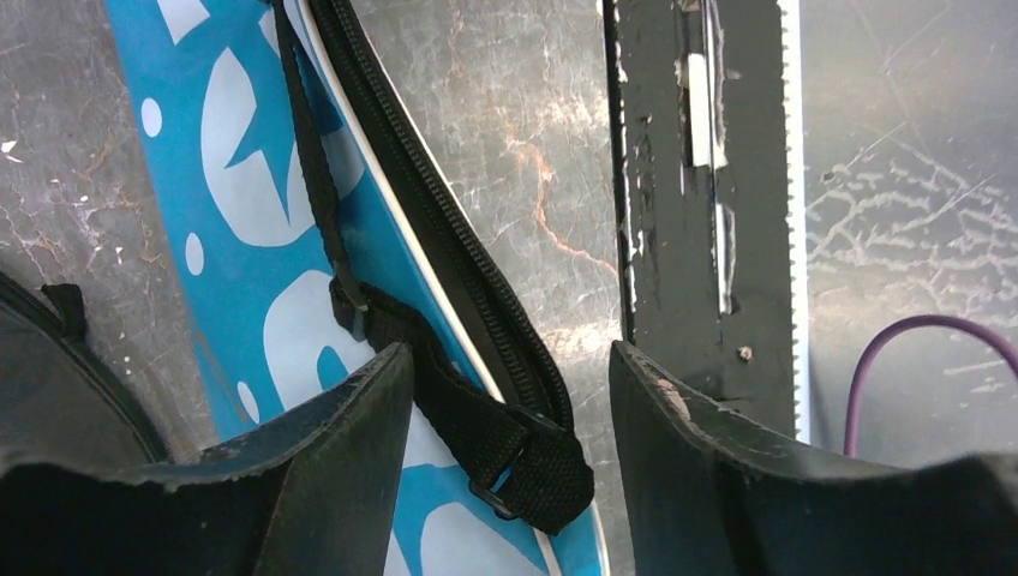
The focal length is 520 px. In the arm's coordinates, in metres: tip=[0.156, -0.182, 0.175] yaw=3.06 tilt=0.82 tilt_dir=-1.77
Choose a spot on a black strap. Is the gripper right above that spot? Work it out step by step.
Black strap: at (518, 453)
Going straight down, the gripper lands at: (510, 354)
Error right in the picture ≈ -0.001 m
Error up in the picture ≈ -0.021 m
Picture right, in the arm's axes = (cos(yaw), sin(yaw)) = (cos(3.06), sin(3.06)) = (-0.997, 0.082)
Picture up, in the arm's axes = (-sin(yaw), cos(yaw)) = (-0.082, -0.997)
Move = error right × picture right + error up × picture up = -0.001 × (-0.997, 0.082) + (-0.021) × (-0.082, -0.997) = (0.003, 0.021) m
Goal = tip + move = (0.156, -0.182) + (0.003, 0.021) = (0.159, -0.161) m
Length of the move = √(0.003² + 0.021²) = 0.021 m
Lined up (within 0.02 m)? 0.021 ≥ 0.02, so no
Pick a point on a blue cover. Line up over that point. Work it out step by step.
Blue cover: at (277, 353)
Going straight down, the gripper lands at: (510, 354)
Error right in the picture ≈ -0.084 m
Error up in the picture ≈ -0.010 m
Picture right, in the arm's axes = (cos(yaw), sin(yaw)) = (cos(3.06), sin(3.06)) = (-0.997, 0.082)
Picture up, in the arm's axes = (-sin(yaw), cos(yaw)) = (-0.082, -0.997)
Move = error right × picture right + error up × picture up = -0.084 × (-0.997, 0.082) + (-0.010) × (-0.082, -0.997) = (0.085, 0.003) m
Goal = tip + move = (0.156, -0.182) + (0.085, 0.003) = (0.241, -0.179) m
Length of the move = √(0.085² + 0.003²) = 0.085 m
Lined up to begin with (within 0.02 m)? 0.085 ≥ 0.02, so no
